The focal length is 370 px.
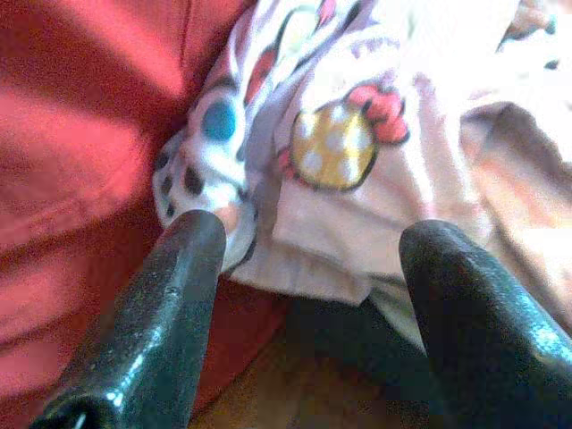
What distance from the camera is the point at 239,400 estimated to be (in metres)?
0.544

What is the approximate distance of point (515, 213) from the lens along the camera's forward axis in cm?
23.5

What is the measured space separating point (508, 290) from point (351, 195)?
18.0cm

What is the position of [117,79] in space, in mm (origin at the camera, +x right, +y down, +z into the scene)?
(-83, -68, 179)

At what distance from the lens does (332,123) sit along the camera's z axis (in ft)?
0.805

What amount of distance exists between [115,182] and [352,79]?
175 millimetres

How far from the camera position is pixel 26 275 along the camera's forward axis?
20.0cm

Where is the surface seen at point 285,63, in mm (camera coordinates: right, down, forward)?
(1, -112, 264)

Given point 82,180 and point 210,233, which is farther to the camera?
point 82,180

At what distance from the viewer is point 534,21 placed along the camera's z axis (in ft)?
1.185

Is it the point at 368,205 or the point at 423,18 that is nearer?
the point at 368,205

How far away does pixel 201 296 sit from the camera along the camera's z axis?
0.251 feet

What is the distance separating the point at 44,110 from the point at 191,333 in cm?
13.2

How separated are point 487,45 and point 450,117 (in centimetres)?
9.8

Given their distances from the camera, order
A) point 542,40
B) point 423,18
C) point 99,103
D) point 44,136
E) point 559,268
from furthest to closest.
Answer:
point 542,40 → point 423,18 → point 559,268 → point 99,103 → point 44,136

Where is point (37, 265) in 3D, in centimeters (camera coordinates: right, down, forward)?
(-13.9, 2.9, 20.3)

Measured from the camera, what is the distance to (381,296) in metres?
0.317

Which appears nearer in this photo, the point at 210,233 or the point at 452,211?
the point at 210,233

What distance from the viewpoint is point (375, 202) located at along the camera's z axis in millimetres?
244

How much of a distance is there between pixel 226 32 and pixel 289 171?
111 millimetres

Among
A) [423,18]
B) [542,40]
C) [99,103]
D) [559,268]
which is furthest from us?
[542,40]

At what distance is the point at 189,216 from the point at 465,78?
0.234 meters

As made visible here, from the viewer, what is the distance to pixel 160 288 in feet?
0.216
